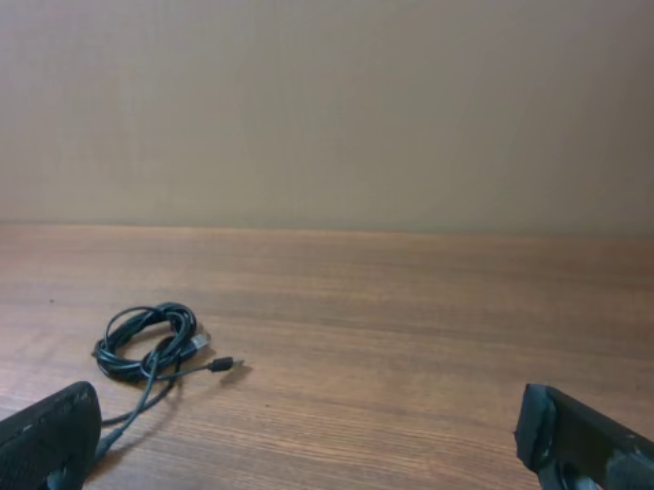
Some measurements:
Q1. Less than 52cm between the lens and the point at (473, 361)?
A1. Yes

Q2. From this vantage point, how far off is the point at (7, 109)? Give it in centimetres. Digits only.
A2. 69.0

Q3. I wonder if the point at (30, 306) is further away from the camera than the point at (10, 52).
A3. No

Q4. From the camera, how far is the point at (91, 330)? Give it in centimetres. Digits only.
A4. 46.0

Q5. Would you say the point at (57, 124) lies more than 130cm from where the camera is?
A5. No

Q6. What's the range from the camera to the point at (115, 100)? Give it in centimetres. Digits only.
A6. 64.5

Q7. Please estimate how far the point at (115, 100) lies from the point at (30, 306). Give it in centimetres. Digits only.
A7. 32.1

